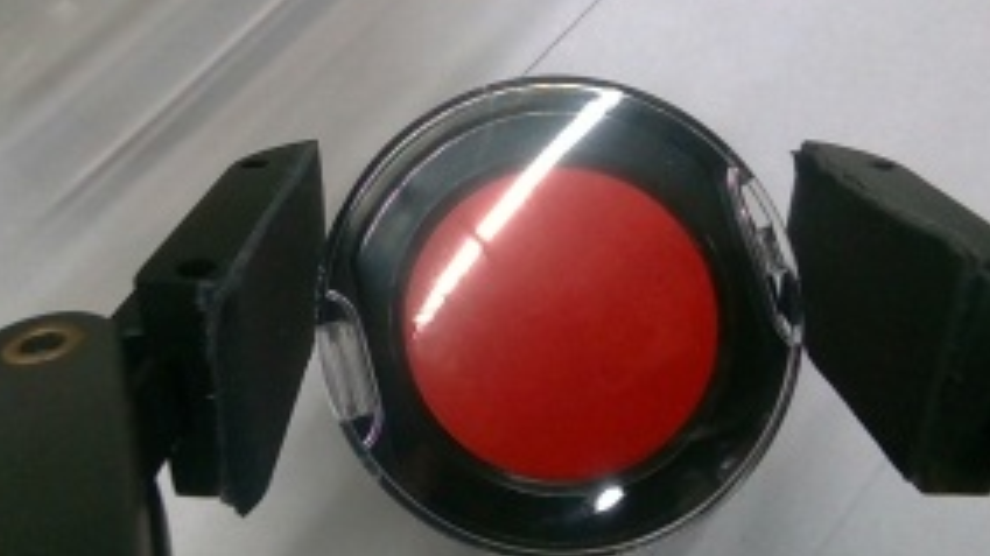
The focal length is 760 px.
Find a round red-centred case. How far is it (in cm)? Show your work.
Pixel: (561, 295)
Edge pixels: (320, 319), (799, 319)
Span in pixels = 799 - 320 = 479 px
True span ~ 5.6 cm
Depth = focal length * true span / span in pixels = 760 * 5.6 / 479 = 8.9 cm
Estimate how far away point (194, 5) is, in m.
0.143
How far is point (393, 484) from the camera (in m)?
0.084
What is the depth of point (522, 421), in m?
0.087
